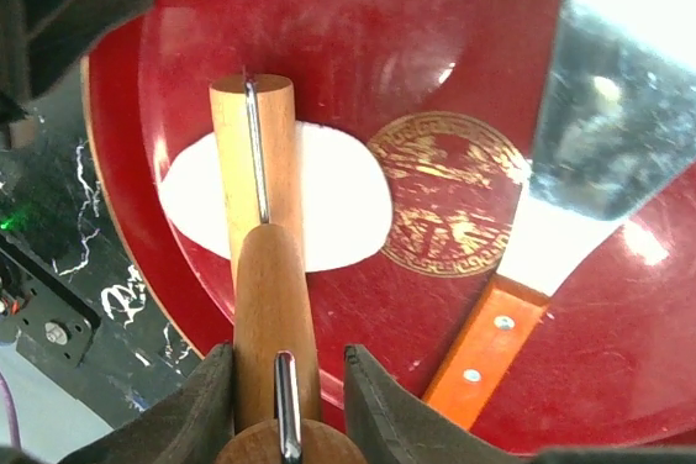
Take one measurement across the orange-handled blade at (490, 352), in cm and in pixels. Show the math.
Real size ≈ 2.3 cm
Opposite edges: (459, 334), (509, 364)
Apparent size = sqrt((509 - 459)^2 + (364 - 334)^2) = 58 px
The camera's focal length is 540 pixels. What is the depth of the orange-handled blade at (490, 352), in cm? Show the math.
Distance = focal length * real size / apparent size = 540 * 2.3 / 58 = 21.4 cm
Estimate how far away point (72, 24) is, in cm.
17.7
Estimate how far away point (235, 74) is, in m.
0.200
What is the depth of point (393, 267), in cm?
23.8
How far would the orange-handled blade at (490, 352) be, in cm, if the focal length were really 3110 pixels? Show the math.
Distance = focal length * real size / apparent size = 3110 * 2.3 / 58 = 123.3 cm
